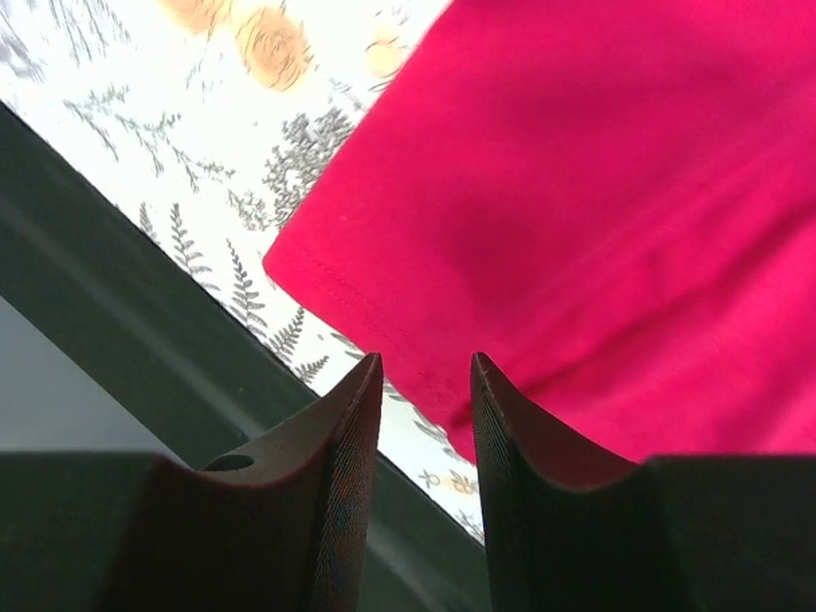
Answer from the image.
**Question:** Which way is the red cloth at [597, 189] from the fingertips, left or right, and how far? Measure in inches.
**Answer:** Right: 2.1 in

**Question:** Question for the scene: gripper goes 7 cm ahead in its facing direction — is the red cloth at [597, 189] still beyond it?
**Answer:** No

